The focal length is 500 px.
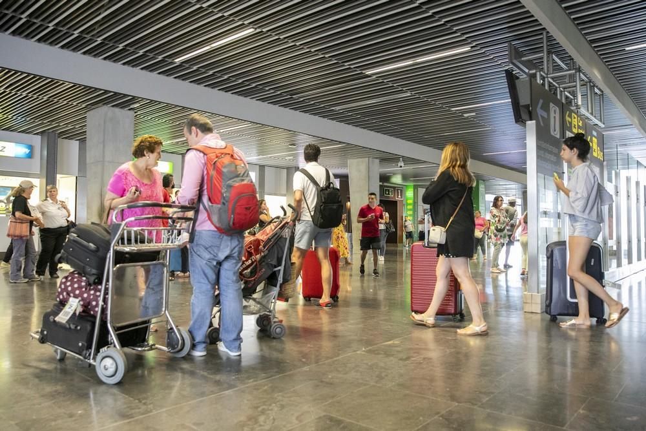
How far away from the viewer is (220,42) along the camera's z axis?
7457 millimetres

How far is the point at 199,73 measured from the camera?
9.03 meters

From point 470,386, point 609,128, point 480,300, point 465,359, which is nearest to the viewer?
point 470,386

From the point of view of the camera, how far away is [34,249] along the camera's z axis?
26.9 ft

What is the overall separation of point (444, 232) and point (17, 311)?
417 cm

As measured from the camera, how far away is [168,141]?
1548cm

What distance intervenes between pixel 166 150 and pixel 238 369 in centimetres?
1549

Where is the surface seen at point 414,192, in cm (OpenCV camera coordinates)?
(546, -139, 3011)

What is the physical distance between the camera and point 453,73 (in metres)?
8.99

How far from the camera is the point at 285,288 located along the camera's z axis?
4188 millimetres

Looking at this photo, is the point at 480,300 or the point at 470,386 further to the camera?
the point at 480,300

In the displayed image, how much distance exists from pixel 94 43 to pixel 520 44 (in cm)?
632

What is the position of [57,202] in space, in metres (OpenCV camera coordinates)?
(-4.38, -0.21, 8.30)

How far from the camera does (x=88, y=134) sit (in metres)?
10.5

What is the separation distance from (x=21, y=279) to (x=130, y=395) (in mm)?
6428

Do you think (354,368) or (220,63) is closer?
(354,368)

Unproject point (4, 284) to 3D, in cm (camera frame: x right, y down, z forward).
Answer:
(-467, 101, 739)

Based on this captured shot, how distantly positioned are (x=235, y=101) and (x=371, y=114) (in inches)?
141

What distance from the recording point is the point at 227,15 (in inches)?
258

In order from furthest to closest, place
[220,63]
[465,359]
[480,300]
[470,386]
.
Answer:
[220,63] → [480,300] → [465,359] → [470,386]

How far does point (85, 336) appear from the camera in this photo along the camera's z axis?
281 cm

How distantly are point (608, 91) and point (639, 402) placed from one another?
689 cm

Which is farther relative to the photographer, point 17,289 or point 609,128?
point 609,128
